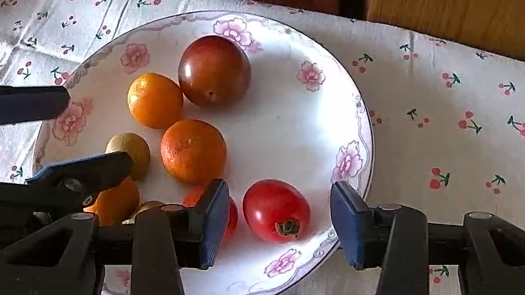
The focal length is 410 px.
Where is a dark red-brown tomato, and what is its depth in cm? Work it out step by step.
Pixel: (215, 71)
Opposite edges: (177, 71), (251, 71)
Apparent span = 251 - 177 = 74 px
Actual span ≈ 4.2 cm
Depth = focal length * actual span / apparent span = 410 * 4.2 / 74 = 23.3 cm
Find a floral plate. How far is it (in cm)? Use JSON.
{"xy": [356, 143], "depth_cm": 20.4}
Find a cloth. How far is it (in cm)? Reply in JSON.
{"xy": [493, 121], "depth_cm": 23.4}
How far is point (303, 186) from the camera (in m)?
0.211
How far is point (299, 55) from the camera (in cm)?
24.6
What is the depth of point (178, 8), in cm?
29.0
